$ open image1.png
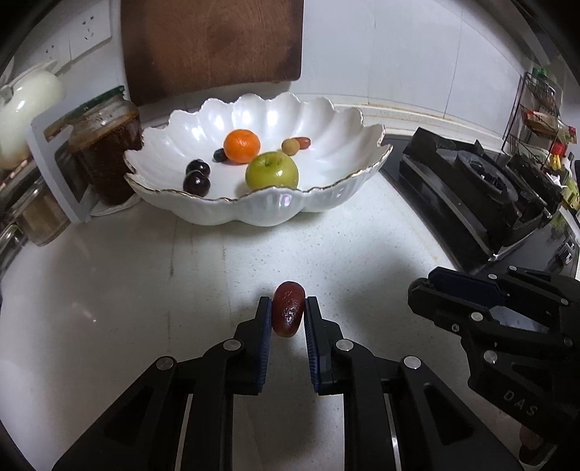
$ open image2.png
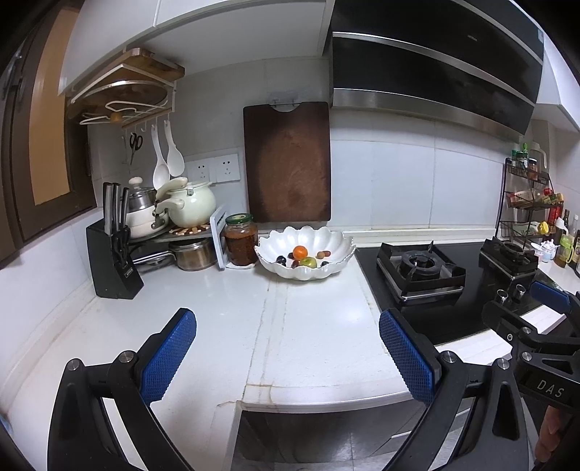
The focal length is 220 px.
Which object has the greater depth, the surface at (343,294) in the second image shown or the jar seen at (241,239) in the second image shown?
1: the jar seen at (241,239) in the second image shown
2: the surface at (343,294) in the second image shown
1: the jar seen at (241,239) in the second image shown
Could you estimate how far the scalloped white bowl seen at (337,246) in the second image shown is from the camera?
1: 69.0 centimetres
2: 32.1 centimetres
1: 69.0 centimetres
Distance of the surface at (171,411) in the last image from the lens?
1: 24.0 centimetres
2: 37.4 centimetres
1: 24.0 centimetres
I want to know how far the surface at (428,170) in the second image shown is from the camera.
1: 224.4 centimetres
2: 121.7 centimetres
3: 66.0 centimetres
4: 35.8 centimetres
3: 66.0 centimetres
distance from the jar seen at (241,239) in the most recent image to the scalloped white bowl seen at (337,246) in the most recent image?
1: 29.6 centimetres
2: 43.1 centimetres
1: 29.6 centimetres
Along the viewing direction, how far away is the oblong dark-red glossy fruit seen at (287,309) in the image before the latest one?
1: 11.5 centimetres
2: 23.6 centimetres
1: 11.5 centimetres
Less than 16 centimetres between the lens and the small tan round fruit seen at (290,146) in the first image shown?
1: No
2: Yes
1: No
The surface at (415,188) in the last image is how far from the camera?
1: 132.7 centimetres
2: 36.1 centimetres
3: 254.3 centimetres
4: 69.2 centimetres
4: 69.2 centimetres
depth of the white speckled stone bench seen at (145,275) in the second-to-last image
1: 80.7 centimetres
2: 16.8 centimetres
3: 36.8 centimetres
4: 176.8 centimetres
2: 16.8 centimetres
